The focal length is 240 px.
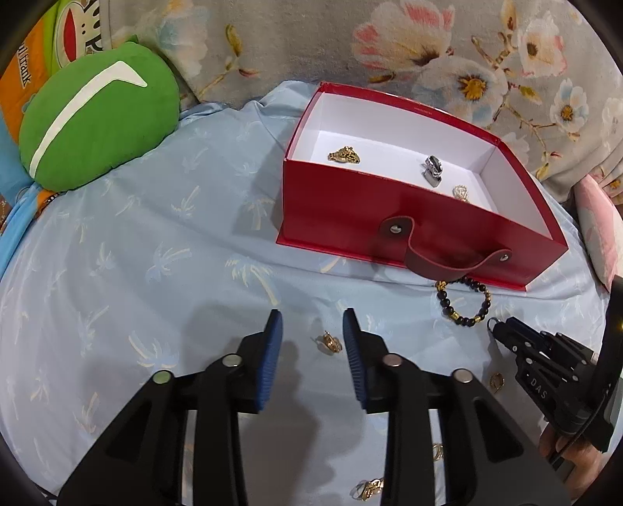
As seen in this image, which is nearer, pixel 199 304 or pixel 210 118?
pixel 199 304

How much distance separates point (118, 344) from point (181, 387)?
0.446ft

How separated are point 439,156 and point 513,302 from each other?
27.5 cm

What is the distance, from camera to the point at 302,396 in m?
0.141

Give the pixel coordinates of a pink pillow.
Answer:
(596, 234)

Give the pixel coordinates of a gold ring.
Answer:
[330,343]

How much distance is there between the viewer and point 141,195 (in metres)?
0.246

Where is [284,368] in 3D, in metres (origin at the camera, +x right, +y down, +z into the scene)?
(-0.019, 0.080, 0.152)

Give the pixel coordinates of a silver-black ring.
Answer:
(433,171)

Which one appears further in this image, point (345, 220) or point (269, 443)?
point (345, 220)

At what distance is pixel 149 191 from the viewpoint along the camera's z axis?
0.254 meters

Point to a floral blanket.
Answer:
(428, 47)

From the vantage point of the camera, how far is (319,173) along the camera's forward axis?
6.26 inches

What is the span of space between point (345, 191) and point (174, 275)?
0.159 meters

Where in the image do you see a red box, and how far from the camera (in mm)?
[343,202], 178 mm

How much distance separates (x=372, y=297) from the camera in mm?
193

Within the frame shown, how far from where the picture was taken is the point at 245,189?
0.874 ft

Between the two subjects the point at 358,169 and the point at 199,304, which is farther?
the point at 358,169

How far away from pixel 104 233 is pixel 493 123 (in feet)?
2.452

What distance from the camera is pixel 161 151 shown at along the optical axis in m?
0.305

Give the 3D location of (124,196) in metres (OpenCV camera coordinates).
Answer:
(-0.251, -0.075, 0.244)

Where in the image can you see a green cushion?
(97,121)

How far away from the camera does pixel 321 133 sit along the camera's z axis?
0.358 m
